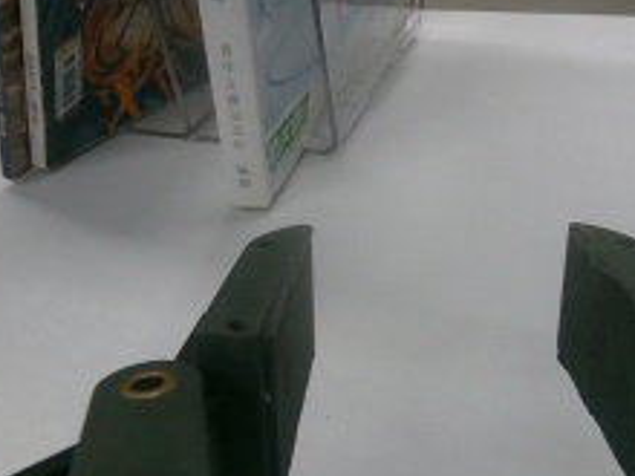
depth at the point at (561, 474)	161mm
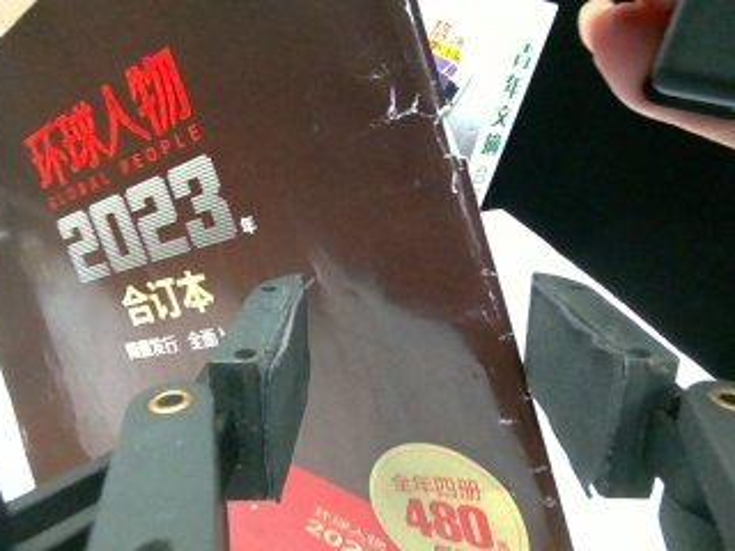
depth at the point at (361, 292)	129mm
